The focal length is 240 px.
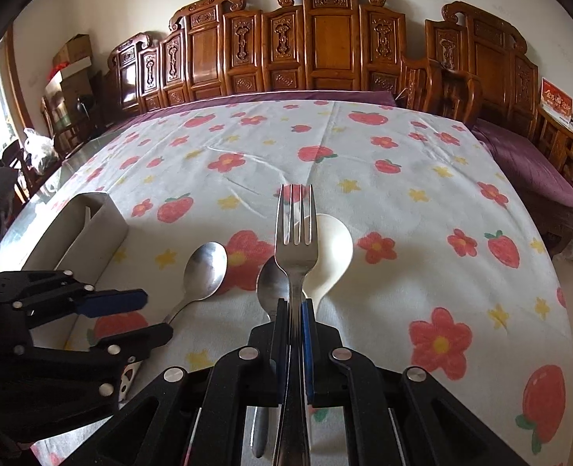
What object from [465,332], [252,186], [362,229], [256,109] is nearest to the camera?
[465,332]

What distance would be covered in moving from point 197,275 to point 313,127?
0.318 metres

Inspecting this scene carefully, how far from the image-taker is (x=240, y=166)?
1.044 ft

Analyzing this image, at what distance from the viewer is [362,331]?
0.493 ft

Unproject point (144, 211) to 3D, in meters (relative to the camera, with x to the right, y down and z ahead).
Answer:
(-0.187, -0.030, 0.277)

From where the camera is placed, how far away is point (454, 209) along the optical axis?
0.223 m

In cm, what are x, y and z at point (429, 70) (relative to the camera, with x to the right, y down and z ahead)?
(36.6, -43.5, 43.8)

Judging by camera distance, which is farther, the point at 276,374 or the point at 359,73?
the point at 359,73

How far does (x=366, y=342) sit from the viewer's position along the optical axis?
5.70 inches

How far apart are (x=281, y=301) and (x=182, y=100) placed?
1.543 meters

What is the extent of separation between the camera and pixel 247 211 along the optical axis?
25.0 cm

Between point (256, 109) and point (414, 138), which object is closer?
point (414, 138)

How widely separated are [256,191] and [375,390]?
0.796 feet

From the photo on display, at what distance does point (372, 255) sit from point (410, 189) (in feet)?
0.381

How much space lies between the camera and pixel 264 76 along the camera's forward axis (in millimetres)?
1049

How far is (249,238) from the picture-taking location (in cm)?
22.3

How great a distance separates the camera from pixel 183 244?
0.744ft
